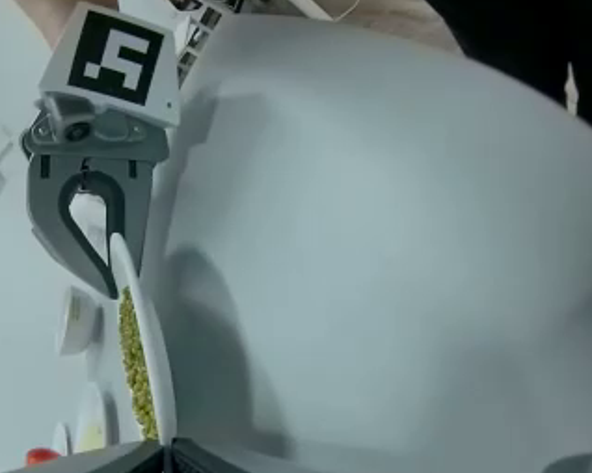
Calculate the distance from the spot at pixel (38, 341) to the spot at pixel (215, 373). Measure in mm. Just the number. 1486
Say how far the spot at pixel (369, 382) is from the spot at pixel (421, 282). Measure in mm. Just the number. 37
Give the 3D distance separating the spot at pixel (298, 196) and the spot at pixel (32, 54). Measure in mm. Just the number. 3322
